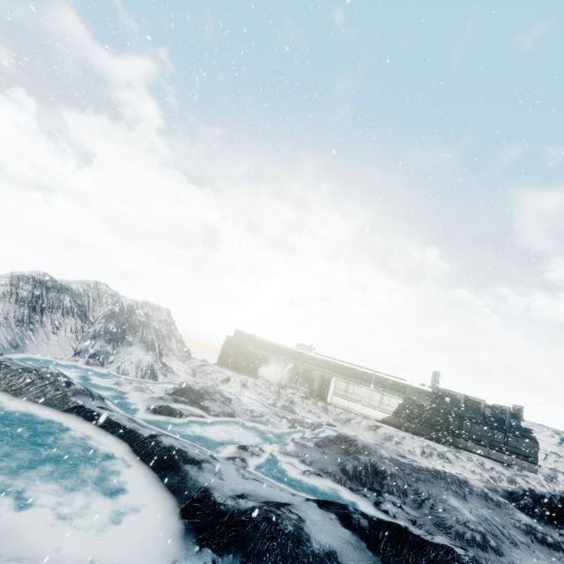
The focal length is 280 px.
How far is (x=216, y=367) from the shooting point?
32094 mm

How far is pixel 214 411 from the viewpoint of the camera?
1725cm

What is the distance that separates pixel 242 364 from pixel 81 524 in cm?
2781

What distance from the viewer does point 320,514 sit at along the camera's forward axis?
28.3ft

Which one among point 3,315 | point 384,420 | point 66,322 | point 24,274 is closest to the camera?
point 3,315

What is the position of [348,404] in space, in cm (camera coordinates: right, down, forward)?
(698, 1280, 2958)

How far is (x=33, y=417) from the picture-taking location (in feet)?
34.5

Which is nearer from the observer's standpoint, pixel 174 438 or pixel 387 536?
pixel 387 536

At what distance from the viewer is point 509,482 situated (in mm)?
21125

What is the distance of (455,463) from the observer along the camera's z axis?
22.3 m

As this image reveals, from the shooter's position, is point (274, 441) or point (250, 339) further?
point (250, 339)

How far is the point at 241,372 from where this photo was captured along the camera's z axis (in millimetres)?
33062

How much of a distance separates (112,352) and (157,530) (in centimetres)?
1816

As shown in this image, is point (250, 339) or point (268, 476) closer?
point (268, 476)

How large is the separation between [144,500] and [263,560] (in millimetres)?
3713

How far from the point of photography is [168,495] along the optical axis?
804 centimetres

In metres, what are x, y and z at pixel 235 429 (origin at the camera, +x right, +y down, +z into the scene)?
(-2.72, 8.67, 16.56)

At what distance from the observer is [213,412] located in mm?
17000

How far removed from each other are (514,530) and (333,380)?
19147 millimetres

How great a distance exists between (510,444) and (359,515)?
2515cm

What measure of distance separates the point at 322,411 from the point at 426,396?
1178 centimetres

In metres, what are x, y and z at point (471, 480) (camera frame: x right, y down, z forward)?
(10.46, 10.99, 15.60)

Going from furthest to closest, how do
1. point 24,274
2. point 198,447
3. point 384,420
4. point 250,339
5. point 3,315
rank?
point 250,339 → point 384,420 → point 24,274 → point 3,315 → point 198,447
